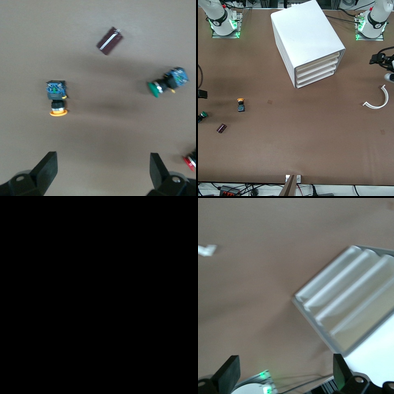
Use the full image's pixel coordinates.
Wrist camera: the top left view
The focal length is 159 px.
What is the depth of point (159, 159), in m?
0.134
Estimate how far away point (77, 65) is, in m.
0.352
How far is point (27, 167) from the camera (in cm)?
45.0
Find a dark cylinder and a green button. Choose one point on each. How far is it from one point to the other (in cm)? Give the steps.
Dark cylinder: pixel (109, 41), depth ≈ 31.2 cm
Green button: pixel (167, 81), depth ≈ 33.6 cm
Gap in the image plane ≈ 14.5 cm
Depth gap = 33.6 - 31.2 = 2.4 cm
Distance = √(gap in the image plane² + depth gap²) = √(14.5² + 2.4²) = 14.7 cm
